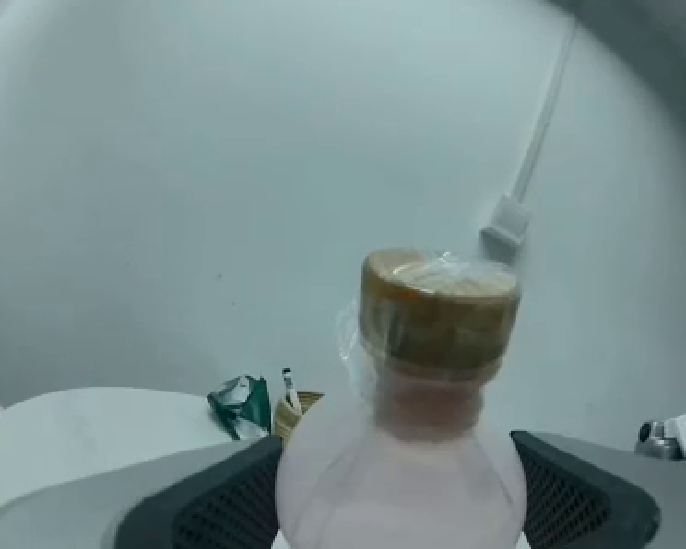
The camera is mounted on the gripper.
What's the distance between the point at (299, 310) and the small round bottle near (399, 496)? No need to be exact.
about 54 cm
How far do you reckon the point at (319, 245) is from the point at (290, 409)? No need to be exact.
about 32 cm
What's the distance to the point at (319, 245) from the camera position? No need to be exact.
about 58 cm
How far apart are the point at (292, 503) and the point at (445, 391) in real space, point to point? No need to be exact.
about 5 cm
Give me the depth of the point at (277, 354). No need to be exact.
about 58 cm
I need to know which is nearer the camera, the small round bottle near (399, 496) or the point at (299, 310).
the small round bottle near (399, 496)
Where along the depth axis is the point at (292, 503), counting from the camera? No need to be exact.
about 6 cm
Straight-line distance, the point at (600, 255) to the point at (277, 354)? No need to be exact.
about 83 cm
